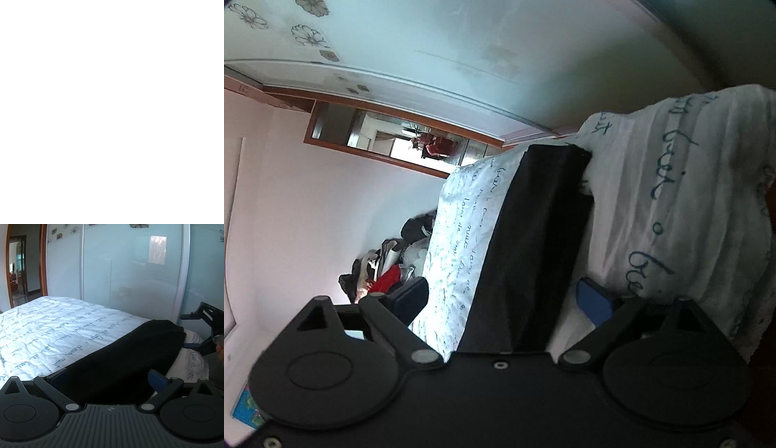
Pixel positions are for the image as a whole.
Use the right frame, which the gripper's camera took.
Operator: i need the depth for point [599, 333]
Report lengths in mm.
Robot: Around 67 millimeters.
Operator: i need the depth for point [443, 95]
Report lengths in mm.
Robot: Around 878 millimeters.
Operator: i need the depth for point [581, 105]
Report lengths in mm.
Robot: Around 577 millimeters.
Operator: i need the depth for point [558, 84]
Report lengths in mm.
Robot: Around 512 millimeters.
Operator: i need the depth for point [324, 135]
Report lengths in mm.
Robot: Around 2324 millimeters.
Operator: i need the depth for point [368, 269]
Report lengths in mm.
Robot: Around 2302 millimeters.
